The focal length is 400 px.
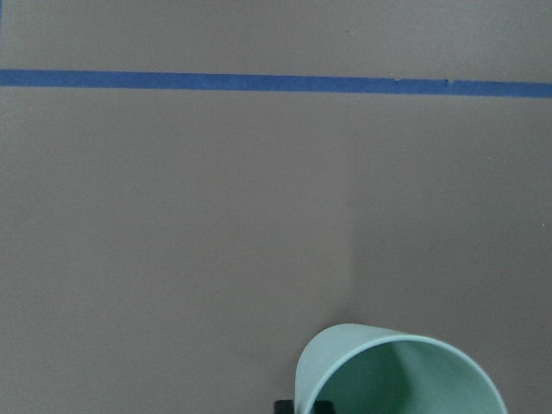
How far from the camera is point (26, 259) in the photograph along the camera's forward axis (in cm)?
21.1

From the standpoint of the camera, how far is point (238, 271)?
21.8 cm

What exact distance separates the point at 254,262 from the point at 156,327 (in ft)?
0.201

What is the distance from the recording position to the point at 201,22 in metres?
0.232

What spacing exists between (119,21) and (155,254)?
134 millimetres

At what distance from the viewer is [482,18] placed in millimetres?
246

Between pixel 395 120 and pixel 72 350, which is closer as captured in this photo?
pixel 72 350

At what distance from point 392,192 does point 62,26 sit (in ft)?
0.686

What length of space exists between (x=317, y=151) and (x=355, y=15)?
0.087 meters

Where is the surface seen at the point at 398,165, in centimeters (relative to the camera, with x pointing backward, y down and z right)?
(-23.2, -2.6, 7.1)

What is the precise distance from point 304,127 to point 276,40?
5.4 centimetres

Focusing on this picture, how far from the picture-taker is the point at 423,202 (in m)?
0.230

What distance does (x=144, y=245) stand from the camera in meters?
0.216

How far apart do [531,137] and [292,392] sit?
20.3 cm

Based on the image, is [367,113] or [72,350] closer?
[72,350]

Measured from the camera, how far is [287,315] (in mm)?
218

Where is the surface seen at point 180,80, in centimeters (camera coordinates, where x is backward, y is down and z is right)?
(-22.7, -7.3, -5.4)

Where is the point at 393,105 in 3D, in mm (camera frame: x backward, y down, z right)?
(-235, -61, 69)

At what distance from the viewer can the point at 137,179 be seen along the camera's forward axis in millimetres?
219

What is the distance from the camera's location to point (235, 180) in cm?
22.3

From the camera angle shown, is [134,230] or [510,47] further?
[510,47]
